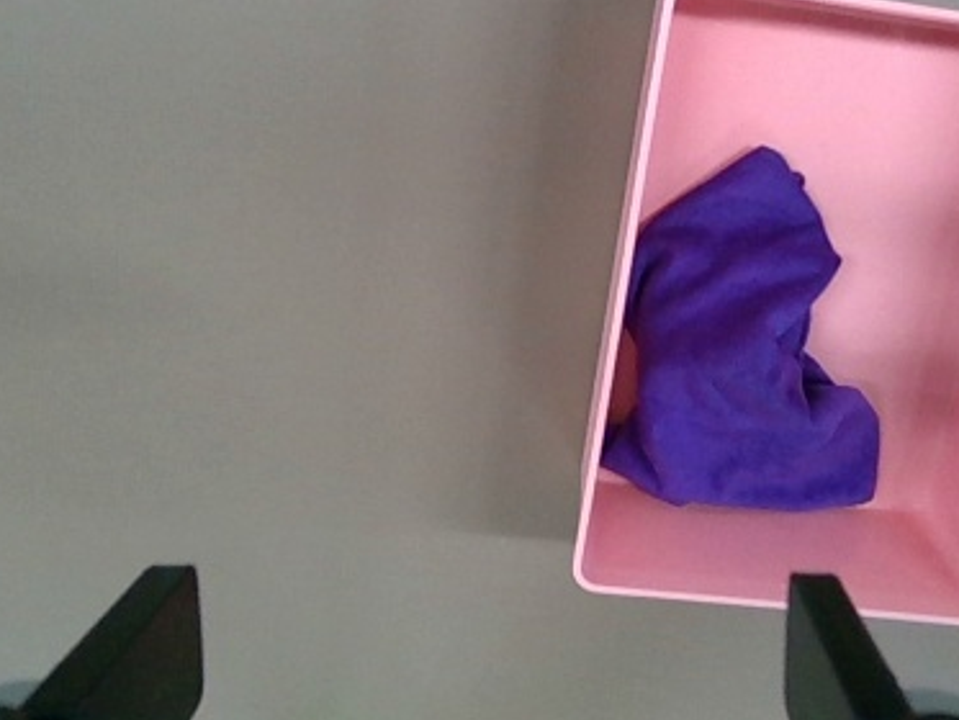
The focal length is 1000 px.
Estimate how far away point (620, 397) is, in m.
0.606
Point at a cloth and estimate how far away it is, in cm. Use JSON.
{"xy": [746, 345], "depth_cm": 54.4}
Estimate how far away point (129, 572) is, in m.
0.624
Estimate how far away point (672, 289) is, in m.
0.561
